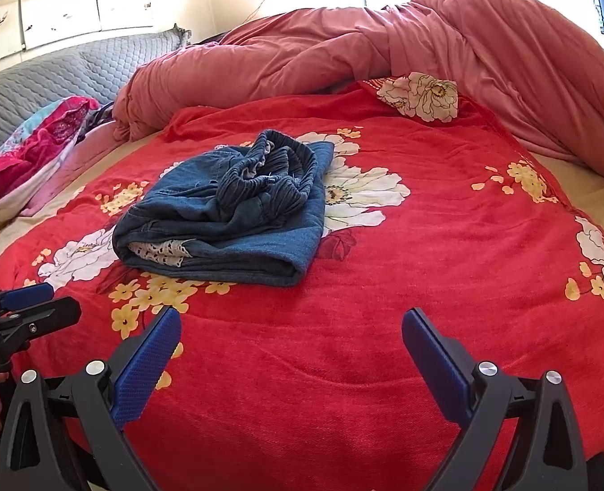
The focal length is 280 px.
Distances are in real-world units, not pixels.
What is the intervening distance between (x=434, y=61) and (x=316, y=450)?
639 millimetres

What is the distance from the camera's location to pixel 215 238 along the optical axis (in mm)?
205

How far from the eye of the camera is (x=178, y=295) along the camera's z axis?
184 mm

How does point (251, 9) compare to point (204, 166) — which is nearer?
point (204, 166)

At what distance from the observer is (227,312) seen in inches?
6.58

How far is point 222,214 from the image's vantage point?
21.0 cm

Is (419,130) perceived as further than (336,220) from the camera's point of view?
Yes

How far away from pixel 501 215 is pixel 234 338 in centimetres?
25.0

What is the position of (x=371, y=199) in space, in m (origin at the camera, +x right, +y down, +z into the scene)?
(0.069, -0.045, 0.264)

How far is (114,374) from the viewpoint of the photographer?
0.063 m

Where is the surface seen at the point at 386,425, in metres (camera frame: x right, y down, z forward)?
(0.040, 0.083, 0.103)

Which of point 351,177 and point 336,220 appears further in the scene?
point 351,177

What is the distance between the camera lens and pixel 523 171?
0.256m

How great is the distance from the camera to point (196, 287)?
191 mm

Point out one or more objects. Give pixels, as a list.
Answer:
- grey quilted headboard (26, 86)

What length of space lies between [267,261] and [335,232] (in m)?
0.070

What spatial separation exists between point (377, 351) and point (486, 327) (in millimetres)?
67

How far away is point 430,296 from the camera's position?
154 millimetres
